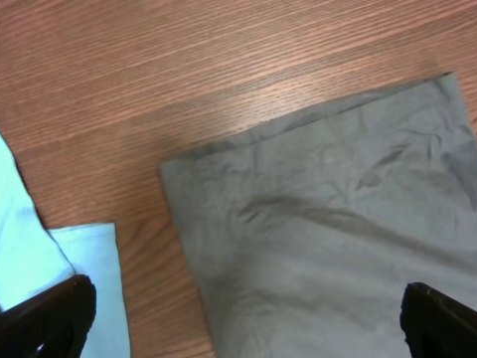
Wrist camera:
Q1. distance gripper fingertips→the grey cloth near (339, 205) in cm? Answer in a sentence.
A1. That's about 22.3cm.

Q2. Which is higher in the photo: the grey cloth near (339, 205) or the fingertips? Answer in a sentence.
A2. In the photo, the grey cloth near (339, 205) appears higher than the fingertips.

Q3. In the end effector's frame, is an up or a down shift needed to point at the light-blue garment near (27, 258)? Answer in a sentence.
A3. You'd move down.

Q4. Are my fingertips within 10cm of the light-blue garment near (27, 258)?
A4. no

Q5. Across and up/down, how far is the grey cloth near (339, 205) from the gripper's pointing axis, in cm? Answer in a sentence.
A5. You'd move 8.3cm right and 8.2cm down.

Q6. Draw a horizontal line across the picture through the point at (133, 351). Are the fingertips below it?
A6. No.

